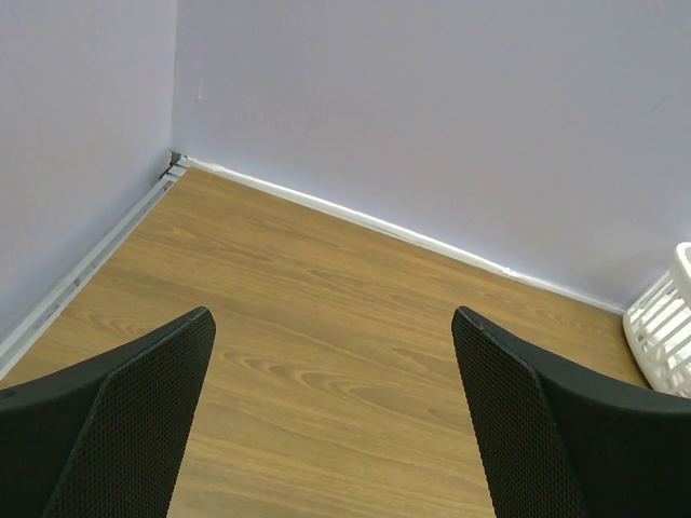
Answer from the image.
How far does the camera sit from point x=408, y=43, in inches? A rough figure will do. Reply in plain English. In camera coordinates, point x=408, y=43 has a depth of 22 inches.
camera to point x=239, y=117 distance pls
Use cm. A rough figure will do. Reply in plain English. Point x=239, y=117 is at a depth of 65 centimeters.
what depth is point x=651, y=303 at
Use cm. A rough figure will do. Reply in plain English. From the lens, point x=651, y=303 is about 69 centimeters away.
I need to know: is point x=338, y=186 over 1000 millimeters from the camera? no
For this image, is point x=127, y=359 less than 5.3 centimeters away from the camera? no
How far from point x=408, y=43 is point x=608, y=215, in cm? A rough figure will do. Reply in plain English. Measured in 3D, the distance from point x=608, y=215 to point x=408, y=43 is 41 centimeters.
